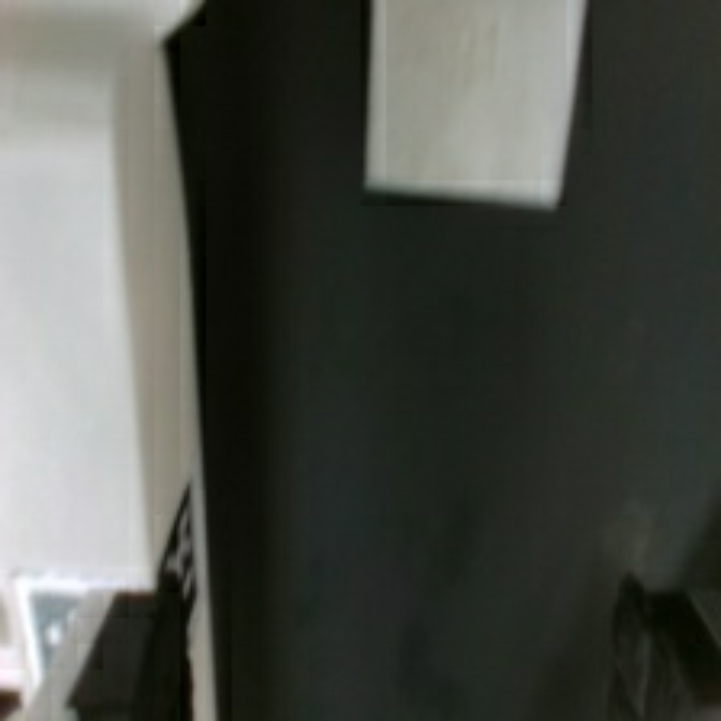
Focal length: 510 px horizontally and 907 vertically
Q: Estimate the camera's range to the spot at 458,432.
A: The camera is 0.127 m from the spot at 458,432.
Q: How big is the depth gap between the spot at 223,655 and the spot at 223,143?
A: 0.037 m behind.
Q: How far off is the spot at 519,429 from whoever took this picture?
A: Somewhere near 0.126 m.
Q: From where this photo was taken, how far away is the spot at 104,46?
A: 0.083 m or so.
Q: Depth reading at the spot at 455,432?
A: The camera is 0.127 m from the spot at 455,432.
